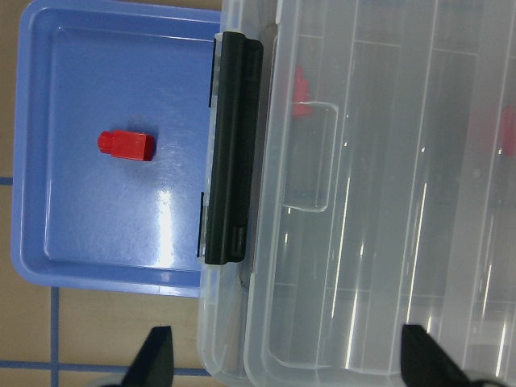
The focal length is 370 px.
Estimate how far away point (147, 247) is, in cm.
46.8
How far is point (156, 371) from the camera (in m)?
0.122
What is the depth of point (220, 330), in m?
0.306
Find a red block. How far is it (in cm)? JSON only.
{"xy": [122, 144], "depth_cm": 42.7}
